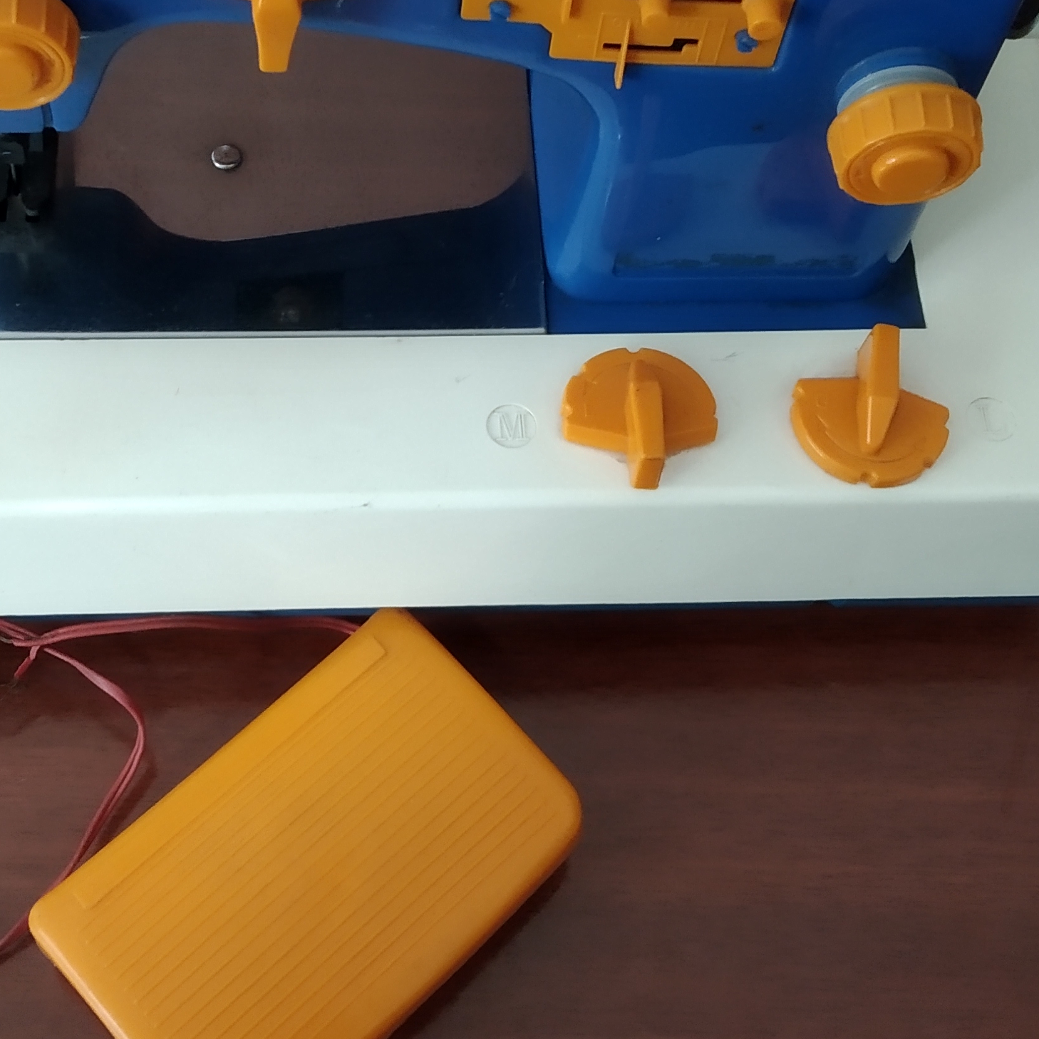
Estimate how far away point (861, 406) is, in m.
0.35
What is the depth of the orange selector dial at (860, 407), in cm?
35.9
